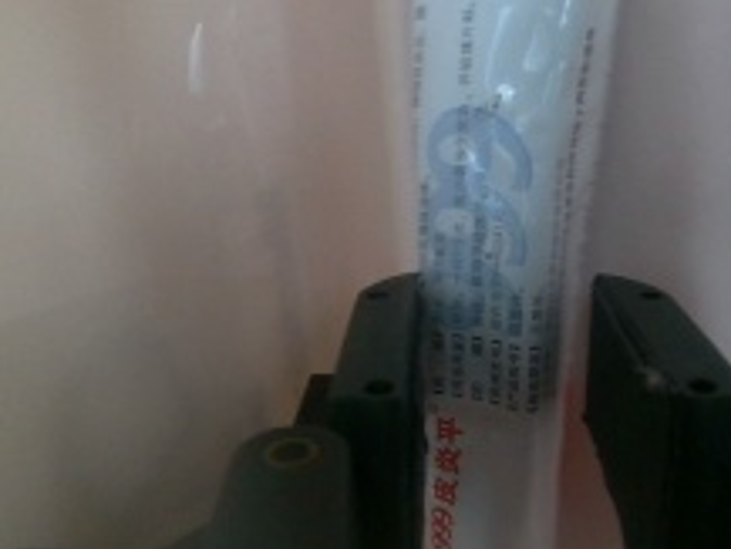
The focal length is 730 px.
- Please tell me the depth of the spot at pixel (399, 170) as seen from the camera. Give it in inches. Digits only.
= 4.9
- how about the spot at pixel (618, 234), is it farther than 2 inches from the camera
(yes/no)
= yes
- Distance of the white tube at (506, 193) from the lens? Give it in inches. Digits only.
= 3.4
- the depth at the spot at pixel (392, 173)? Give it in inches. Digits only.
= 4.9
- Judging from the image, how far is the white tube at (506, 193) from the spot at pixel (308, 106)? Give it in inches. Digits only.
= 2.1
- how far apart the spot at pixel (705, 156) and the spot at pixel (618, 89)
Give it in inches. Digits only.
= 0.6
- depth of the spot at pixel (618, 89)
Give it in inches. Digits only.
= 4.2
- Need to know how much deeper the spot at pixel (308, 106) is than the spot at pixel (705, 156). Give it in inches. Digits only.
= 1.0
